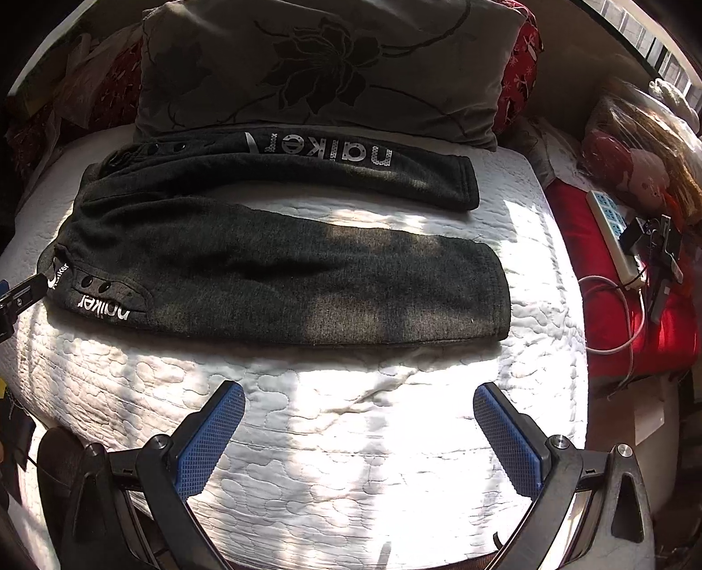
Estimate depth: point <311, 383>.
It's roughly 20.1 centimeters from the lens.
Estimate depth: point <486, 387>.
It's roughly 9.9 centimeters from the lens.
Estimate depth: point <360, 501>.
It's roughly 16.7 centimeters from the lens.
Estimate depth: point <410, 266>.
It's roughly 22.4 centimeters from the lens.
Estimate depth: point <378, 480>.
It's roughly 17.3 centimeters from the lens.
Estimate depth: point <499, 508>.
It's roughly 15.8 centimeters from the lens.
